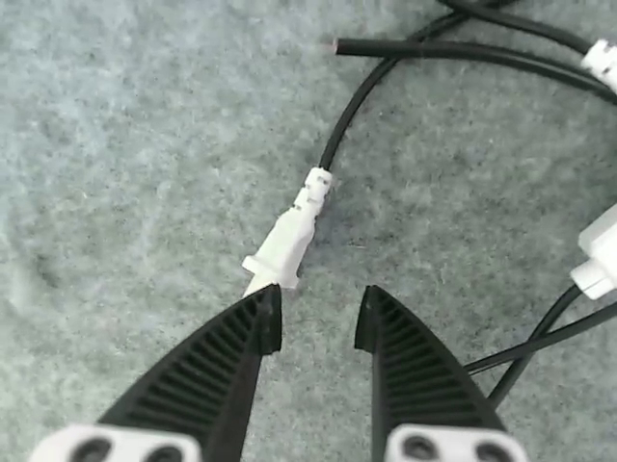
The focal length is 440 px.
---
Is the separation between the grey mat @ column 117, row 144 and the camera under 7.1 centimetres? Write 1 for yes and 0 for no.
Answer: 0
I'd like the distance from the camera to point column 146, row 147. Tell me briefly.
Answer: I'd say 14.8 centimetres.
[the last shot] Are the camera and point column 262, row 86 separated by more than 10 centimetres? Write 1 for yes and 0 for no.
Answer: 1
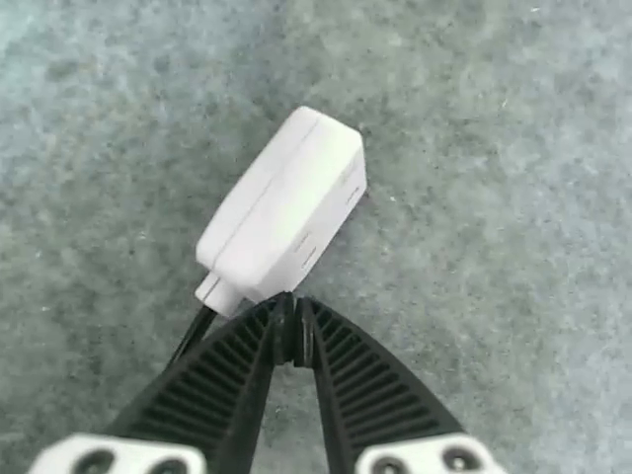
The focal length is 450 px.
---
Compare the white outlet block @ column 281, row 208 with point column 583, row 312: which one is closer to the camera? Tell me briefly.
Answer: The white outlet block @ column 281, row 208 is in front.
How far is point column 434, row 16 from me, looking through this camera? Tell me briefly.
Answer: The depth is 15.5 centimetres.
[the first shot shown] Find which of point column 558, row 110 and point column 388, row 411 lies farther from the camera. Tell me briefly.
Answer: Point column 558, row 110 is deeper.
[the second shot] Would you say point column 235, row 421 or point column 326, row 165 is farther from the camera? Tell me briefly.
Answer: I think point column 326, row 165.
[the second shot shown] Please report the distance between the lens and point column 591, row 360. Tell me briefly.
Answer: I'd say 15.9 centimetres.
